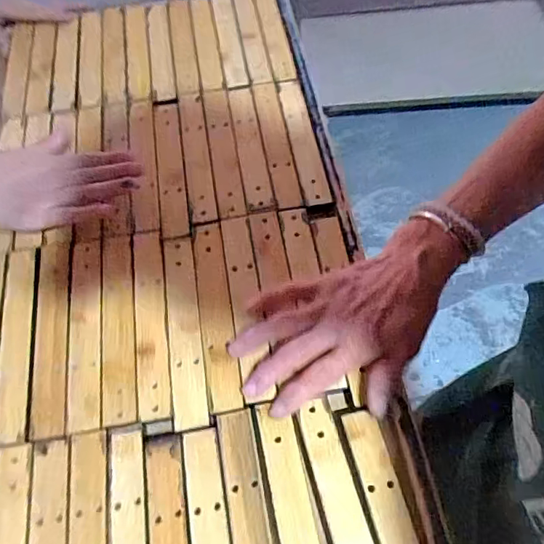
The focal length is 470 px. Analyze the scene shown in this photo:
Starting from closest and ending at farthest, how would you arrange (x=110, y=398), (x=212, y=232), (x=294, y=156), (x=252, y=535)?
(x=252, y=535), (x=110, y=398), (x=212, y=232), (x=294, y=156)

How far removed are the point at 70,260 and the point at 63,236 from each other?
0.027m

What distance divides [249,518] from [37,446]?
0.178 m

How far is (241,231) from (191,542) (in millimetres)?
266

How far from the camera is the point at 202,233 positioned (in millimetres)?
461

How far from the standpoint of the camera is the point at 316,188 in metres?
0.482

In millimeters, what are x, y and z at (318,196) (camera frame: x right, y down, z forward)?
(47, -76, 476)

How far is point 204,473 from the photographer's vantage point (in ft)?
1.178

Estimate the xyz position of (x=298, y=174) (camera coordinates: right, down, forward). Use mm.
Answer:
(28, -103, 492)

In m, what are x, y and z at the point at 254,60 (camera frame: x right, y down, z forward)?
(-0.022, -0.256, 0.570)

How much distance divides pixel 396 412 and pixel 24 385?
0.313 meters

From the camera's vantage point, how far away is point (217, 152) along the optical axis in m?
0.518

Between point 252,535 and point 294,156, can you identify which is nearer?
point 252,535

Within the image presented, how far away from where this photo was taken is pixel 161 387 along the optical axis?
15.48 inches

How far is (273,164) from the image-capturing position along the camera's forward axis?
496mm

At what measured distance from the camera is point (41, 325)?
0.424 metres

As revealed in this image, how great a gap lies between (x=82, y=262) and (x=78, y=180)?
78mm

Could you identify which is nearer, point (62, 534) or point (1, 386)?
point (62, 534)

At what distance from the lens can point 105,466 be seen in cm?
36.6

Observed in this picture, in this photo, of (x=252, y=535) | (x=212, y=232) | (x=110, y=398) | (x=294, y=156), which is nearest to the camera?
(x=252, y=535)

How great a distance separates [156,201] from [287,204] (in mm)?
134

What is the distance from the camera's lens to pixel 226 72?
1.874 feet
